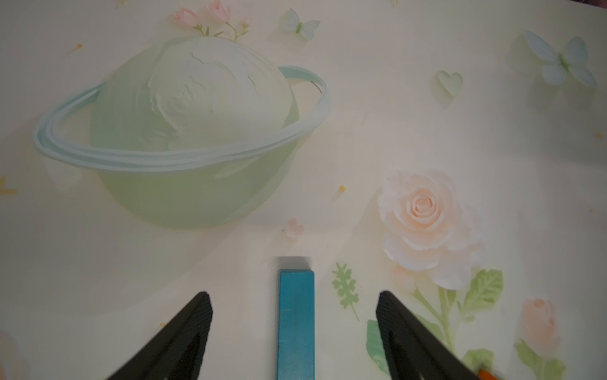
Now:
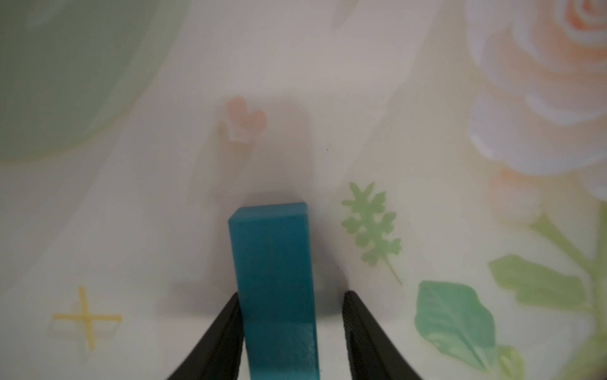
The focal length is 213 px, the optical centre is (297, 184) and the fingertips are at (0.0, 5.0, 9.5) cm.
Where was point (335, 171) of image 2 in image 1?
[329, 256]
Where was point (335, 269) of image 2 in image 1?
[325, 307]
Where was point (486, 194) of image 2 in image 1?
[393, 276]
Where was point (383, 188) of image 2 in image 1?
[350, 267]
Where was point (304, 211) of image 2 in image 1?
[313, 273]
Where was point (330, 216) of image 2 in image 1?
[325, 278]
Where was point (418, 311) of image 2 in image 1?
[368, 339]
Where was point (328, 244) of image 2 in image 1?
[323, 291]
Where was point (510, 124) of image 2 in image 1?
[399, 246]
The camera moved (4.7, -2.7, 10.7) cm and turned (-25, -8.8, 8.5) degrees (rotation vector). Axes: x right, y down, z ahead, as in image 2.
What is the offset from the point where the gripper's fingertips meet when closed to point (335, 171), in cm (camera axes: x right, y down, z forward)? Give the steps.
Same point in image 1: (329, 256)
Lens distortion: small
Corrected for the turn = (329, 256) rotated by (25, 8.8, -8.5) degrees = (365, 153)
Shift in x = 365 - 335 = 30 px
Pixels from centre = 365 - 297 = 68 px
Depth = (focal length · move right - pixels from centre · move ahead) / shift = (213 · 4.7 - 68 · 10.7) / 30 = (1001.1 - 727.6) / 30 = 273.5 / 30 = 9.1 cm
Right of the camera = (x - centre x) · depth / focal length = (335 - 297) · 9.1 / 213 = 1.6 cm
Down from the camera = (y - centre y) · depth / focal length = (171 - 184) · 9.1 / 213 = -0.6 cm
From the fingertips = (right, down, depth) - fingertips = (1.6, -0.6, 9.1) - (0.0, 5.0, 9.5) = (1.6, -5.6, -0.4) cm
Would the fingertips close on that exact spot? no
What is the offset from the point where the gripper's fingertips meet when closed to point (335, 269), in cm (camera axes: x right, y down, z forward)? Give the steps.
Same point in image 1: (325, 307)
Lens distortion: small, but non-square pixels can throw off triangulation
Depth ≈ 9.4 cm
Right of the camera ≈ 1.7 cm
Down from the camera ≈ 3.5 cm
From the fingertips = (right, down, depth) - fingertips = (1.7, 3.5, 9.4) - (0.0, 5.0, 9.5) = (1.7, -1.5, -0.1) cm
Would the fingertips close on that exact spot? maybe
